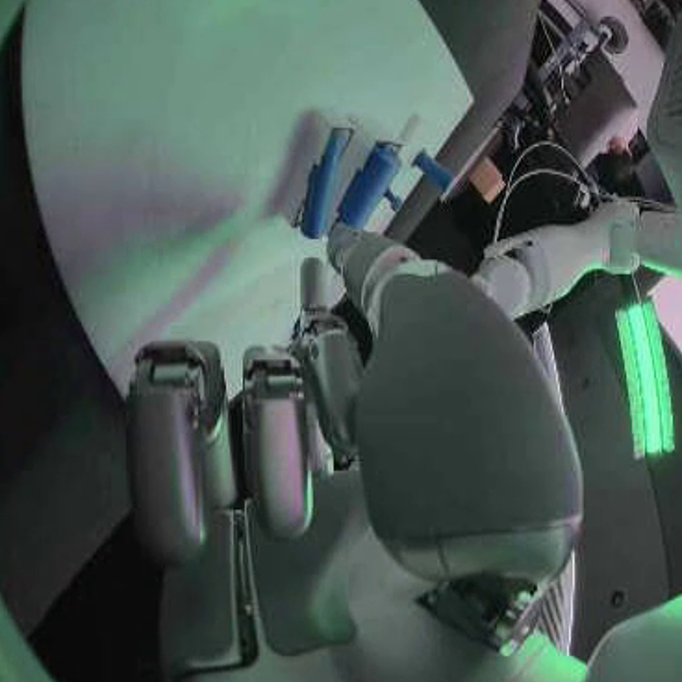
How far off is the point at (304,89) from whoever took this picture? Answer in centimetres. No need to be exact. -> 8
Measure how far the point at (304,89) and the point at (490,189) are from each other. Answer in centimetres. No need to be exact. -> 231
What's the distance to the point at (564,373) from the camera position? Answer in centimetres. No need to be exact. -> 207
